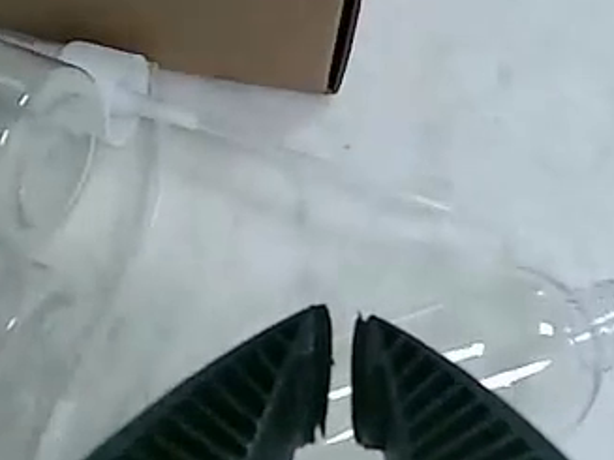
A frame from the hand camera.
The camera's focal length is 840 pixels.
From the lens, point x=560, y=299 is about 23.1 cm away.
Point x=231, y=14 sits 21.8 cm from the camera.
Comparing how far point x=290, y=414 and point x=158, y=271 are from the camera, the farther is point x=158, y=271.
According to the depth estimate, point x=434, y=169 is 24.6 cm from the camera.
